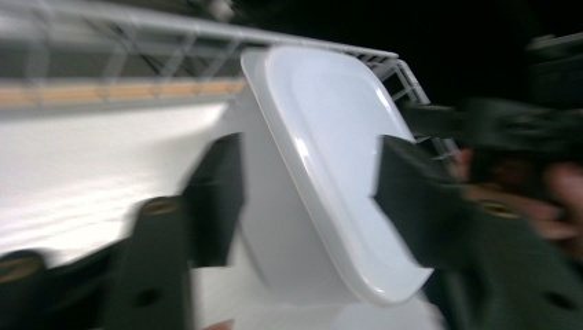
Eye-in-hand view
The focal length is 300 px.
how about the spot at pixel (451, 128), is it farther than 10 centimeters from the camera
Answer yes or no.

yes

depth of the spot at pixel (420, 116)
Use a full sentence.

The distance between the lens and the spot at pixel (420, 116) is 21.7 centimeters.

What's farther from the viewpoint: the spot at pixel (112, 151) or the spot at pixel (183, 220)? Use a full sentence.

In terms of distance to the camera, between the spot at pixel (112, 151) and the spot at pixel (183, 220) the larger belongs to the spot at pixel (112, 151).

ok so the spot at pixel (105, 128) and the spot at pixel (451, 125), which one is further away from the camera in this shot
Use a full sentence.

In terms of distance to the camera, between the spot at pixel (105, 128) and the spot at pixel (451, 125) the larger belongs to the spot at pixel (105, 128).

